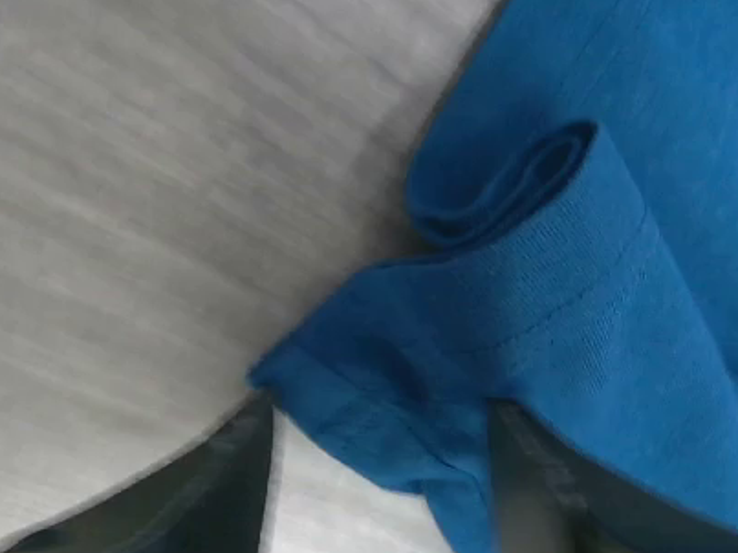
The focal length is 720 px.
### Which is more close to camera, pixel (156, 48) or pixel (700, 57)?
pixel (156, 48)

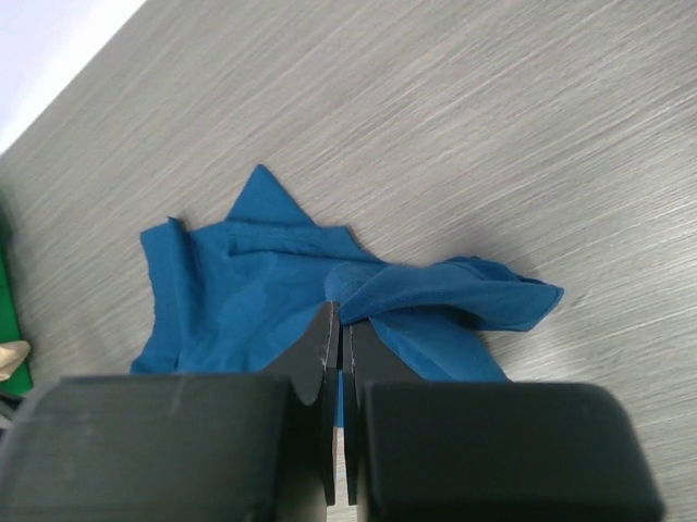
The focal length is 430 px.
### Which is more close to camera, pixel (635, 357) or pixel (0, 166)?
pixel (635, 357)

